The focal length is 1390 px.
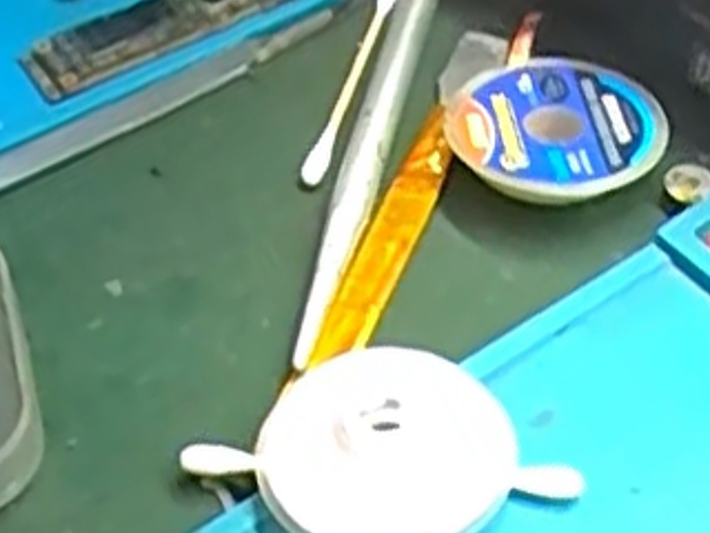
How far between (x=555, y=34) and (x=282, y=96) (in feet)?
0.207

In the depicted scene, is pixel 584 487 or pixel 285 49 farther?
pixel 285 49

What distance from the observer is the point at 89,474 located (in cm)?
25.7

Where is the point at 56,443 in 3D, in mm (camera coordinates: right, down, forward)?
(-56, 33, 259)

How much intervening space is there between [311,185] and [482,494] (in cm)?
8.8

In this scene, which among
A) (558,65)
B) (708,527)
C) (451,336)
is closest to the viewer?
(708,527)

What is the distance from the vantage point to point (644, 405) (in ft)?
0.831

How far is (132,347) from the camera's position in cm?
27.5

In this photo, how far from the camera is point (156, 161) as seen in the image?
310 millimetres

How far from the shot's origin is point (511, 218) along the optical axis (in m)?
0.286

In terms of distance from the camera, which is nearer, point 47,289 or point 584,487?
point 584,487

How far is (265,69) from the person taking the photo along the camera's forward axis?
324 millimetres

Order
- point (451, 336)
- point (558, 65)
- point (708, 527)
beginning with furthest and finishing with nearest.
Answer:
1. point (558, 65)
2. point (451, 336)
3. point (708, 527)

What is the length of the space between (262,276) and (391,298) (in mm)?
27

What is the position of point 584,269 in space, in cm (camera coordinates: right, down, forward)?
(4.6, 0.1, 27.4)

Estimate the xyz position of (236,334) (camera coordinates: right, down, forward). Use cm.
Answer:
(-2.4, 1.3, 27.6)

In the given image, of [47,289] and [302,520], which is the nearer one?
[302,520]

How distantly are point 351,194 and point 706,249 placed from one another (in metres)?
0.073

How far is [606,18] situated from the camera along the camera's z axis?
310mm

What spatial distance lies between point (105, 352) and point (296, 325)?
0.125 ft

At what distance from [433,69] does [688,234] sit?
73 millimetres

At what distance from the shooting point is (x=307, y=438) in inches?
9.58

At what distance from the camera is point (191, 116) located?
1.035 feet
